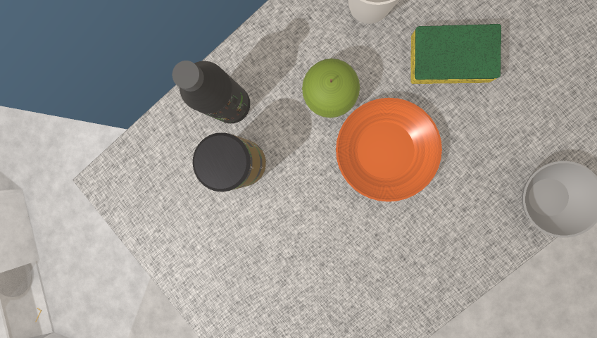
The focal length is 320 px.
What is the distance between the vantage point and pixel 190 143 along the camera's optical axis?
0.509 metres

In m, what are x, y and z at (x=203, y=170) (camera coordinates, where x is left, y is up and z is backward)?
(0.118, -0.001, -0.395)

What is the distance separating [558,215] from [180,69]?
0.542 metres

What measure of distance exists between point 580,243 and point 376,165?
4.351 feet

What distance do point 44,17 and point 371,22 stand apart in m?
0.477

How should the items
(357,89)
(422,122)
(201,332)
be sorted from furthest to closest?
(201,332)
(422,122)
(357,89)

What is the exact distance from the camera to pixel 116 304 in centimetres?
145.3

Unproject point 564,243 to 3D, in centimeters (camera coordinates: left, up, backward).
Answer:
(-107.3, -30.3, -128.3)

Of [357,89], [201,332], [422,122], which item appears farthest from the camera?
[201,332]

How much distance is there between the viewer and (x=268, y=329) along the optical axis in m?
0.501

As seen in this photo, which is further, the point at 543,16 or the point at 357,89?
the point at 543,16

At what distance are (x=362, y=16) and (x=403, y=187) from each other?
0.835ft

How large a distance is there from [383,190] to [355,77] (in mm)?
167

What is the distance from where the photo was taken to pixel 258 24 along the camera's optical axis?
1.634 ft

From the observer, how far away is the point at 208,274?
50.9 cm

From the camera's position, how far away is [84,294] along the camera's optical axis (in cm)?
146.7

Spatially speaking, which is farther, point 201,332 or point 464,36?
point 201,332

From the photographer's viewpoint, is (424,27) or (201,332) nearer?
(424,27)

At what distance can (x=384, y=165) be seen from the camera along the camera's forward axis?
479 mm

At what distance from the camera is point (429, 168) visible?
0.459 meters

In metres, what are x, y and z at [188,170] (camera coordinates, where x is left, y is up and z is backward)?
(0.177, -0.002, -0.510)

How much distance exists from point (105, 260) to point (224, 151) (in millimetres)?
1398

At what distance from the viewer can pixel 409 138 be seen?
18.72 inches
